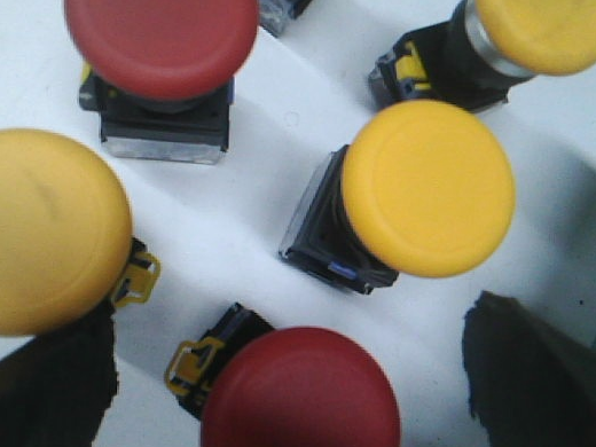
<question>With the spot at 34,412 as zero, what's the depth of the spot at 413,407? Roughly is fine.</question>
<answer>My estimate is 4 inches.</answer>
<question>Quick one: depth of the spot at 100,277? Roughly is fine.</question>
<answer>About 4 inches from the camera.</answer>
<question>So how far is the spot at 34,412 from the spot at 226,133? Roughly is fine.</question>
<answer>About 4 inches.</answer>
